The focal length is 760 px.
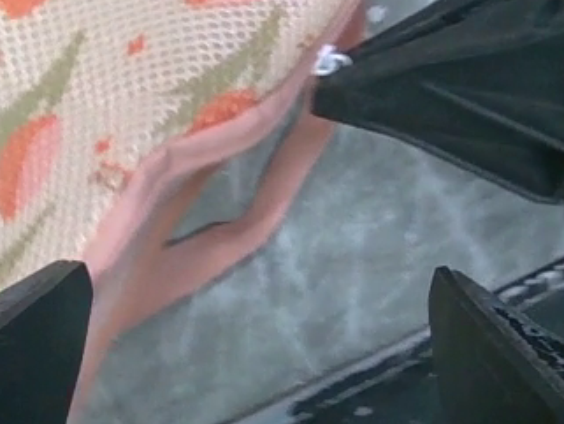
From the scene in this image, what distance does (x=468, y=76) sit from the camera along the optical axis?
20.9 cm

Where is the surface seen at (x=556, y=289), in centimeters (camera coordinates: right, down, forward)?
(12.8, 3.6, 35.4)

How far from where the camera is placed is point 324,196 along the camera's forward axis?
0.311 meters

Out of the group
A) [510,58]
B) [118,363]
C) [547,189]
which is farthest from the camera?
[118,363]

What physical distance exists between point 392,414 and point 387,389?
0.037ft

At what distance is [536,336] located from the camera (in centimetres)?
10.4

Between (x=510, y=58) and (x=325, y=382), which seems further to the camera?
(x=325, y=382)

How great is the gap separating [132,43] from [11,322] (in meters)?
0.131

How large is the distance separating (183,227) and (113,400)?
0.070 m

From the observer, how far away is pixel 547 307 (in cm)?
35.3

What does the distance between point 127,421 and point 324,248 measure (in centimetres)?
10.2

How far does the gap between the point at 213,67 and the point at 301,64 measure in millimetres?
26

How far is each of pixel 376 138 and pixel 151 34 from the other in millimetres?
125

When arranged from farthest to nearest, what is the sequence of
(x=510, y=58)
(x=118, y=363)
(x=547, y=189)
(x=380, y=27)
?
(x=380, y=27), (x=118, y=363), (x=547, y=189), (x=510, y=58)

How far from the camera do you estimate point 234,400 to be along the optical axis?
30.6 cm

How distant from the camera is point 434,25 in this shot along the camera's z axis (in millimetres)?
211

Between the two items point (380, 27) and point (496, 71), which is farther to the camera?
point (380, 27)

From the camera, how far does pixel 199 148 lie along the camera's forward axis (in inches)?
8.38

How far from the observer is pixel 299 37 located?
0.219 meters

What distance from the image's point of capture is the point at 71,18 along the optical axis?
222 mm

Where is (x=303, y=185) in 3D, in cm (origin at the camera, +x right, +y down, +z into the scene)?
(0.9, -1.1, 30.8)

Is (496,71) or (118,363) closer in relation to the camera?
(496,71)

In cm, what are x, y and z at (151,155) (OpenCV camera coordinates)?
(-3.6, -1.6, 21.0)
